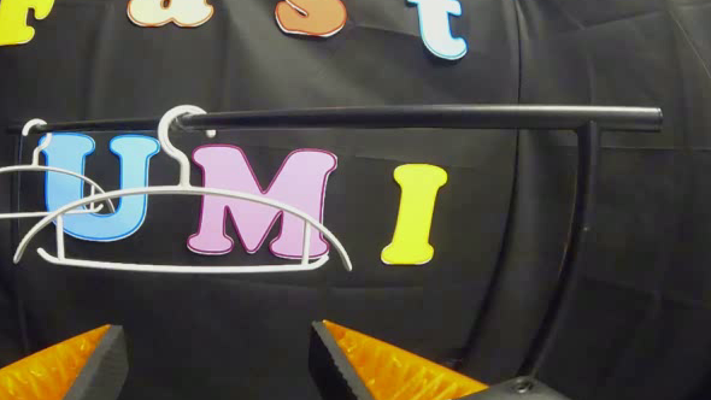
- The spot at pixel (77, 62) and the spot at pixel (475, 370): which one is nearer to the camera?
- The spot at pixel (77, 62).
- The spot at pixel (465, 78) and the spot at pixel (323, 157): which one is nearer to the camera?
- The spot at pixel (323, 157).
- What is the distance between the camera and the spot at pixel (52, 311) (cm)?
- 79.3 centimetres.
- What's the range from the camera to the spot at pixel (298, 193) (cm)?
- 99.9 centimetres.
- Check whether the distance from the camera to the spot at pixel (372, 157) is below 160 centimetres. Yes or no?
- Yes.
